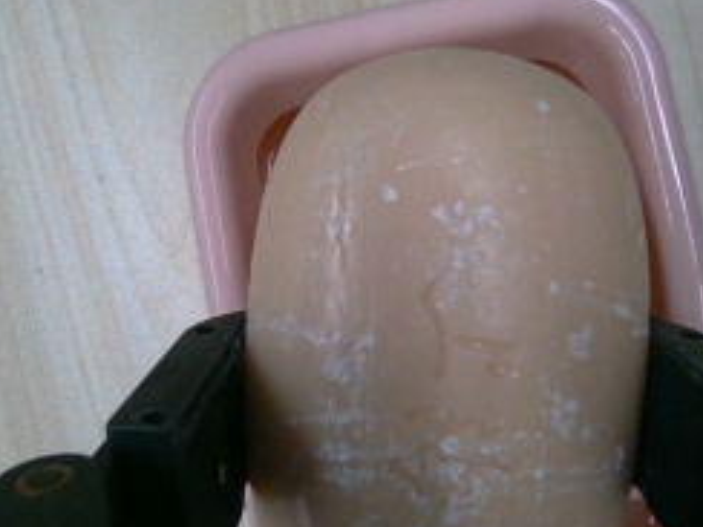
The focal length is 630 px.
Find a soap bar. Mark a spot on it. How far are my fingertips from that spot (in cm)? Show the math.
Where the fingertips would meet: at (425, 356), depth ≈ 11.2 cm
Soap bar: at (448, 303), depth ≈ 7.2 cm
Ahead = object depth − fingertip depth = 7.2 − 11.2 = -4.0 cm
Right of the fingertips ≈ -0.1 cm
Down from the fingertips ≈ -0.9 cm
Distance = √(ahead² + right² + down²) = √((-4.0)² + (-0.1)² + (-0.9)²) = 4.1 cm
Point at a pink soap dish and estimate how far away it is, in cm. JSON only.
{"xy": [554, 18], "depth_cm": 10.2}
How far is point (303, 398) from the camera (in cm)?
7.6
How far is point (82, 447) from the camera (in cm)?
14.3
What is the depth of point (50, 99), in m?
0.143
